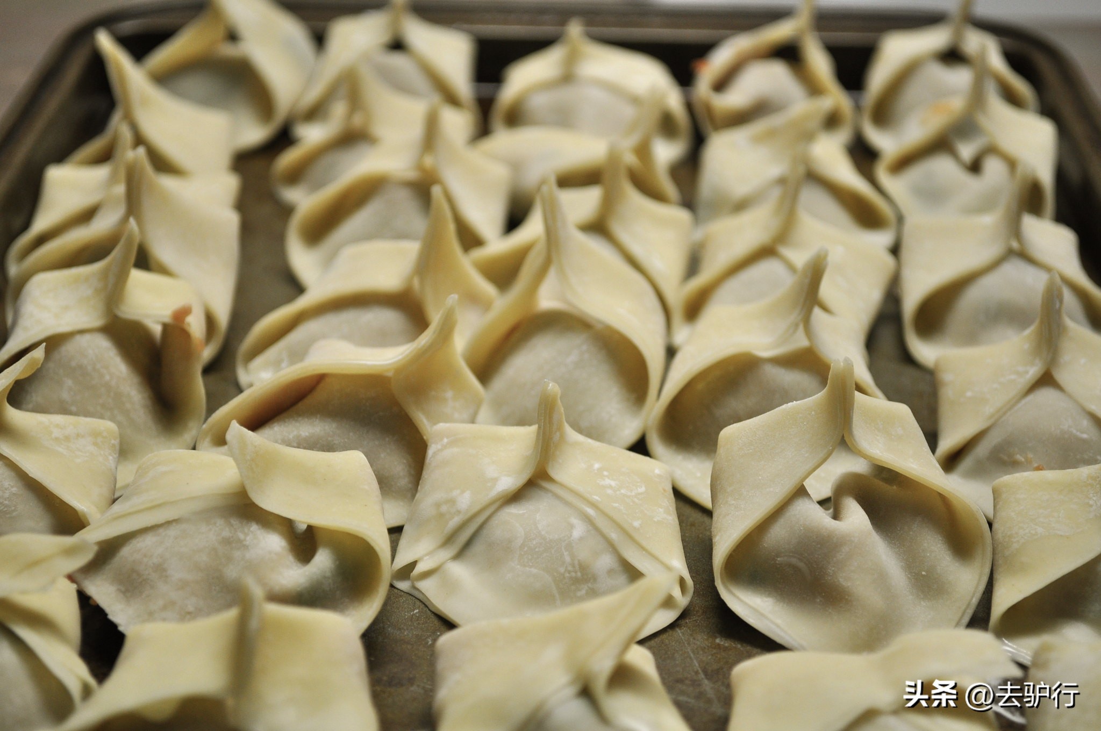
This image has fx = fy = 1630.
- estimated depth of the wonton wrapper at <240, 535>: 28.9 centimeters
